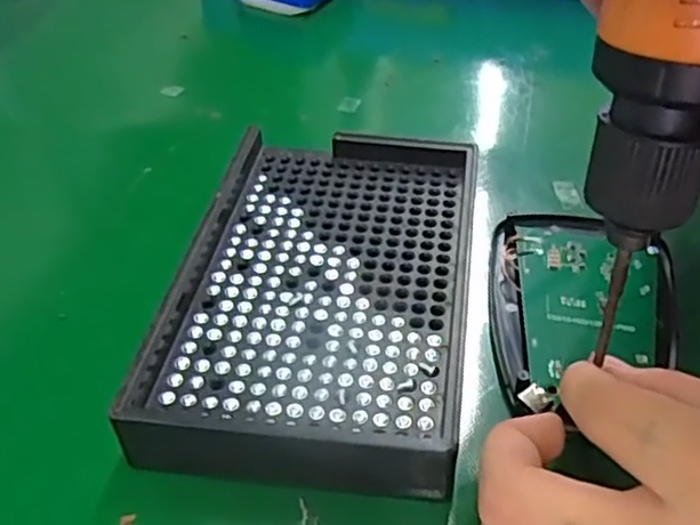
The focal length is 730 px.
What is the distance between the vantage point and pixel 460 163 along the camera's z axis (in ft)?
0.92

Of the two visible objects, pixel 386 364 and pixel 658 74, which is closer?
pixel 658 74

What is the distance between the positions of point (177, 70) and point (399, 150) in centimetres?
29.3

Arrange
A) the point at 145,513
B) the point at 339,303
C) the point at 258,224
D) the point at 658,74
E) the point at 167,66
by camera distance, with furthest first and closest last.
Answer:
1. the point at 167,66
2. the point at 258,224
3. the point at 339,303
4. the point at 145,513
5. the point at 658,74

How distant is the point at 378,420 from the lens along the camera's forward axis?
0.664 ft

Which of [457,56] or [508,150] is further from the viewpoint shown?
[457,56]

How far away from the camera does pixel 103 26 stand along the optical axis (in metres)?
0.49

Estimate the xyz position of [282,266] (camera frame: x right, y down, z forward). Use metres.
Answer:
(-0.021, 0.001, 0.247)

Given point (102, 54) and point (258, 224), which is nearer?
point (258, 224)

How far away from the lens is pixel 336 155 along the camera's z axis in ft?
0.95

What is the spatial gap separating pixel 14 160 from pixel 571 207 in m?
0.40

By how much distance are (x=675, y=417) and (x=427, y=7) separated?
0.37 metres

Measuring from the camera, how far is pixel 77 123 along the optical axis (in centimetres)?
53.2

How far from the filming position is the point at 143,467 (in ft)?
0.69

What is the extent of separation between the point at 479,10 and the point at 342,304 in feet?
0.95

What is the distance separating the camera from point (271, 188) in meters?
0.28

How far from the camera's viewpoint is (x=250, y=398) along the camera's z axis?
0.21m

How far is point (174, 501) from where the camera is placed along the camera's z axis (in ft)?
0.69

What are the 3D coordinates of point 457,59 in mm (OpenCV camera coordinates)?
(71, -133, 469)

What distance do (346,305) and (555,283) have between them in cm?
7.3

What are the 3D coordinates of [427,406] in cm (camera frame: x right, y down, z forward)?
(2.2, 4.0, 20.5)

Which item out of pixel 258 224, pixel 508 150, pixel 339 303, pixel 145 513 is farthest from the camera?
pixel 508 150
